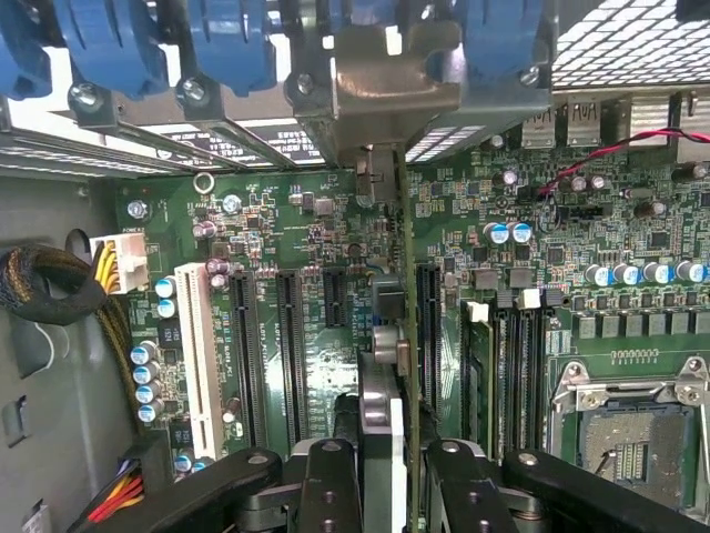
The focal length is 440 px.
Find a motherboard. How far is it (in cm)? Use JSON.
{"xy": [298, 233], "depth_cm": 19.1}
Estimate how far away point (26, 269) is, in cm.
13.5
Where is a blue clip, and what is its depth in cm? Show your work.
Pixel: (229, 44)
Edge pixels: (194, 52), (269, 38)
Size in pixels = √((269 - 194)² + (52 - 38)²) = 76 px
Actual size ≈ 1.2 cm
Distance = focal length × actual size / size in pixels = 440 × 1.2 / 76 = 6.9 cm
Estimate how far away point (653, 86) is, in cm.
14.9
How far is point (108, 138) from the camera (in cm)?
9.9
